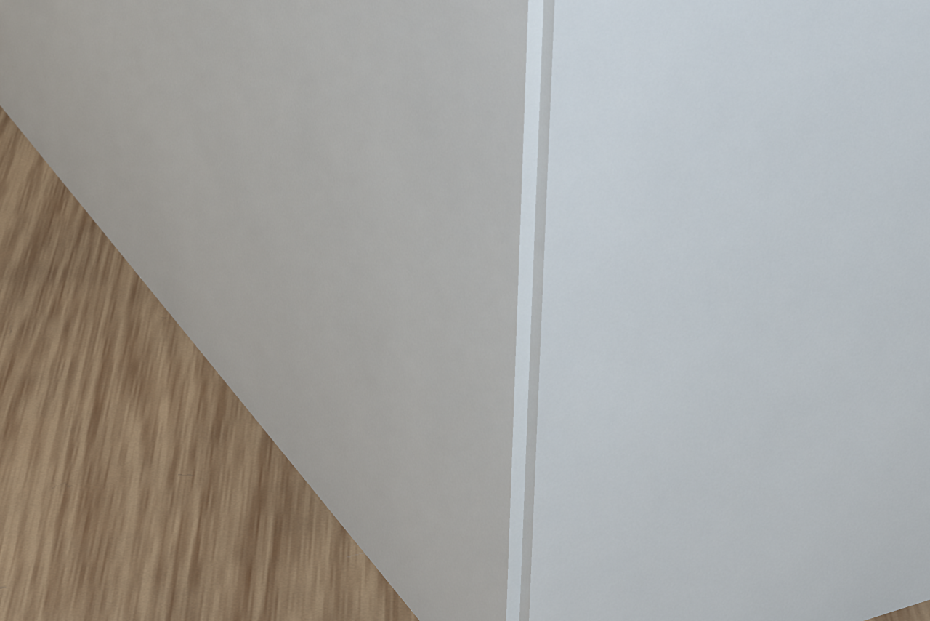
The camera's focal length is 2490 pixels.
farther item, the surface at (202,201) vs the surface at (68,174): The surface at (68,174)
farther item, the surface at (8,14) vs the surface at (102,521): The surface at (8,14)
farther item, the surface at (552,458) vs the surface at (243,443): The surface at (243,443)
